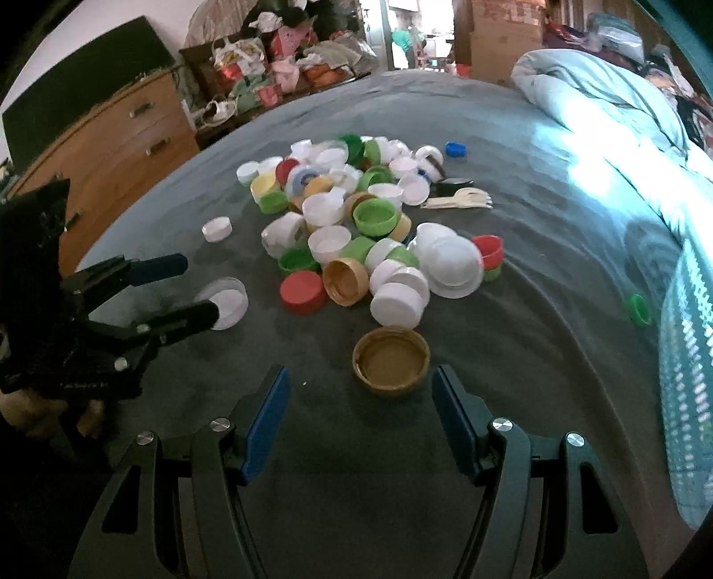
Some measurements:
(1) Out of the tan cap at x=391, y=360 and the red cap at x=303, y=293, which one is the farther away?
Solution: The red cap
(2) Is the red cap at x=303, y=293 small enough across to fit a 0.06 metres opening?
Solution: Yes
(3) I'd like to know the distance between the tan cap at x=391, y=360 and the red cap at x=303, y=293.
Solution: Approx. 2.6 inches
